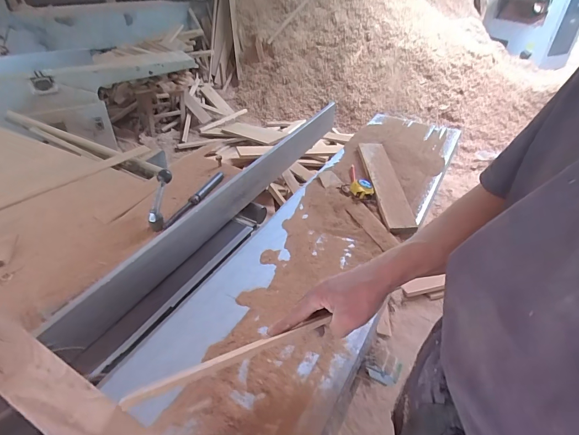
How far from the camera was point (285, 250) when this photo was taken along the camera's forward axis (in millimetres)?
739

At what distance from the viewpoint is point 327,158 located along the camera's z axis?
7.451 feet

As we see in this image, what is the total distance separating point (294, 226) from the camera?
805 millimetres

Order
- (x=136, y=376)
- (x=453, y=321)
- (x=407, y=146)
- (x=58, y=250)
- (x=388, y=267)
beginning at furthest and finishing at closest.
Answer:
(x=407, y=146), (x=58, y=250), (x=136, y=376), (x=388, y=267), (x=453, y=321)

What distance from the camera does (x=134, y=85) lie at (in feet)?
7.972

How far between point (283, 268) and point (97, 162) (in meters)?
0.700

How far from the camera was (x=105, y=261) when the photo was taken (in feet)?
2.023

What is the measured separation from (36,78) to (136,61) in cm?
54.2

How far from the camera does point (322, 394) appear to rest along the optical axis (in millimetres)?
511

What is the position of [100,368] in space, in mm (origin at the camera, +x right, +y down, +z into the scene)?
(-291, 228, 533)

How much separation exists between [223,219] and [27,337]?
1.382ft

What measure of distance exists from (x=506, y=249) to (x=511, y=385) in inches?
3.95

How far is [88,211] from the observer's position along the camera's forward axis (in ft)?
2.674

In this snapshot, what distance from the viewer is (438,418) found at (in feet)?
1.171

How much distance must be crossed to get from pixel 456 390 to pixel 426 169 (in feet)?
2.552

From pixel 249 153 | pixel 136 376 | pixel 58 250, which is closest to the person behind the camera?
pixel 136 376

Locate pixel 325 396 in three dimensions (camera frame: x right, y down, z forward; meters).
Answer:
(0.050, 0.252, 0.510)

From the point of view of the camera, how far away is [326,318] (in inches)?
17.98

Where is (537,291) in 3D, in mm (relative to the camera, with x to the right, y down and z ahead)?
(172, 50, 247)

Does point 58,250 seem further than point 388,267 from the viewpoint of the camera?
Yes

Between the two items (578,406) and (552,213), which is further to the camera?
(552,213)

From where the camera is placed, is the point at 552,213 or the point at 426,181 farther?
the point at 426,181

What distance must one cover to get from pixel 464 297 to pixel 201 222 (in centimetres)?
51.3
